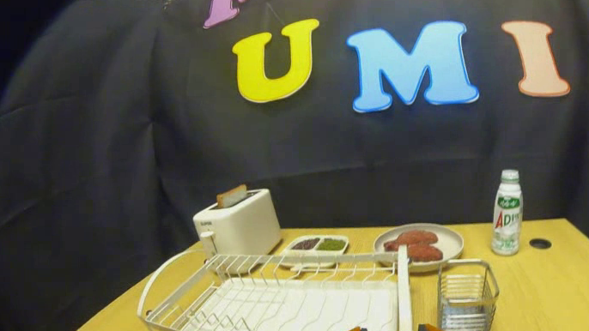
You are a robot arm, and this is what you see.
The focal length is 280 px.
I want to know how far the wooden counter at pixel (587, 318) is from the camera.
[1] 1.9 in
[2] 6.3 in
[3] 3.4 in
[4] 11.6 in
[2]
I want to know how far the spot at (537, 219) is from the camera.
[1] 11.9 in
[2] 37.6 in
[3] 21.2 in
[3]
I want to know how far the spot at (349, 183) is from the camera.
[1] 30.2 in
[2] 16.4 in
[1]
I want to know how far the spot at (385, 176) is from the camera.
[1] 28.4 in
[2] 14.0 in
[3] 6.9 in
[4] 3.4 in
[1]
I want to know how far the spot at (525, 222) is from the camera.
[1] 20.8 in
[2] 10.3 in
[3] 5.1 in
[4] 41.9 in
[1]
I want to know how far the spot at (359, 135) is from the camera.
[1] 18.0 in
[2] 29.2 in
[2]
